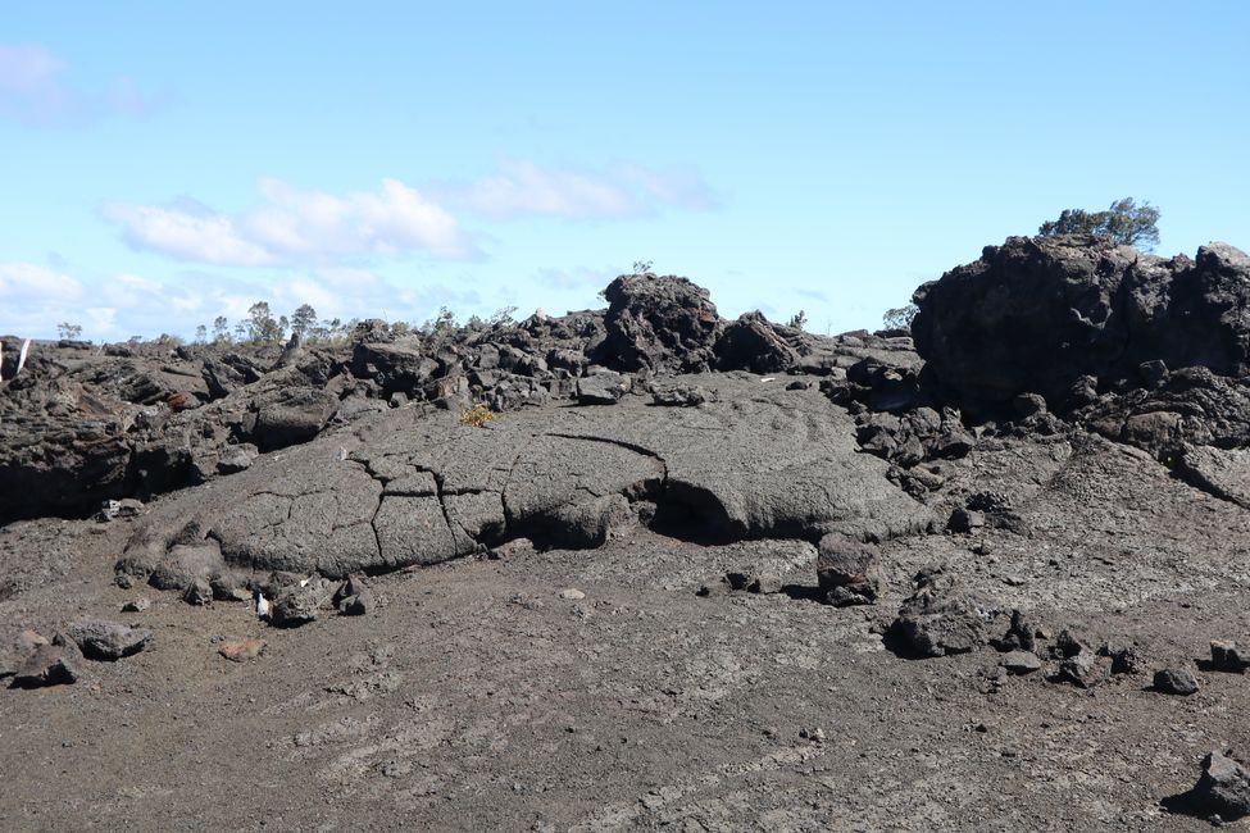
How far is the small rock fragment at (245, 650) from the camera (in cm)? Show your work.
Edge pixels: (218, 652), (265, 646)
Real span ~ 31.7 cm
Span in pixels = sqrt((265 - 218)**2 + (652 - 646)**2) = 47 px
Focal length ~ 1140 px
Depth = focal length * real span / span in pixels = 1140 * 31.7 / 47 = 768.9 cm
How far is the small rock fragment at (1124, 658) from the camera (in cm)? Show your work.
Edge pixels: (1099, 657), (1146, 661)
Real span ~ 27.7 cm
Span in pixels = sqrt((1146 - 1099)**2 + (661 - 657)**2) = 47 px
Depth = focal length * real span / span in pixels = 1140 * 27.7 / 47 = 671.9 cm
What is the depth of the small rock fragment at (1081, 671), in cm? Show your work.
Edge pixels: (1064, 680), (1104, 659)
Real span ~ 26.2 cm
Span in pixels = sqrt((1104 - 1064)**2 + (680 - 659)**2) = 45 px
Depth = focal length * real span / span in pixels = 1140 * 26.2 / 45 = 663.7 cm
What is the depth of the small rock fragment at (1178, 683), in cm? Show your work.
Edge pixels: (1151, 682), (1198, 682)
Real span ~ 26.5 cm
Span in pixels = 1198 - 1151 = 47 px
Depth = focal length * real span / span in pixels = 1140 * 26.5 / 47 = 642.8 cm
